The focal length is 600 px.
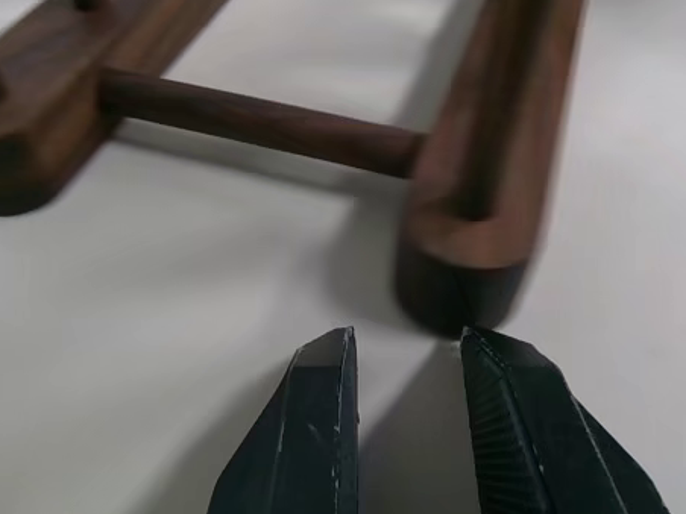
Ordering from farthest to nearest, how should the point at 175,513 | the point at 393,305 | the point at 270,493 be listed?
the point at 393,305 > the point at 175,513 > the point at 270,493

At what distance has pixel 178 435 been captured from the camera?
9.4cm

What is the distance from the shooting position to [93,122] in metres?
0.14

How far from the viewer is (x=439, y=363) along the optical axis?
10.5 cm

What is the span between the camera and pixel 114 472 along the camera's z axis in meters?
0.09

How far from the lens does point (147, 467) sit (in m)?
0.09

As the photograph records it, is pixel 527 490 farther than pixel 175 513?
No

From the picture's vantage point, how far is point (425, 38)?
0.562 feet

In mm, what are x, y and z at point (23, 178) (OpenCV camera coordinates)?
(-64, -16, 122)

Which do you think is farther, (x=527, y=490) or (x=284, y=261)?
(x=284, y=261)

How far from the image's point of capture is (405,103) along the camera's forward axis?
151 millimetres

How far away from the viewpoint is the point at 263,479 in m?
0.06

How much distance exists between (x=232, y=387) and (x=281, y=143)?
0.05 m

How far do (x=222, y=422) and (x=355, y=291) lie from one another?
1.38 inches

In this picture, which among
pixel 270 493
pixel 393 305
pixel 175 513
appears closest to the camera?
pixel 270 493

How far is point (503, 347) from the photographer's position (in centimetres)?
8.5

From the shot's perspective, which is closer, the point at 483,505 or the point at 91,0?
the point at 483,505

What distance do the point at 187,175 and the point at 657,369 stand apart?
0.333 ft

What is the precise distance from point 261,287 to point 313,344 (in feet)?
0.09

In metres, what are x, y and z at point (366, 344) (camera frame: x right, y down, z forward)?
(0.004, 0.016, 0.107)

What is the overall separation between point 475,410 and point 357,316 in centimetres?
3.2

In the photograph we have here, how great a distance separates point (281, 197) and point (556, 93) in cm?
6.1

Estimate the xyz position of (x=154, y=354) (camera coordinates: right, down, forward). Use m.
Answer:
(-0.033, 0.017, 0.104)
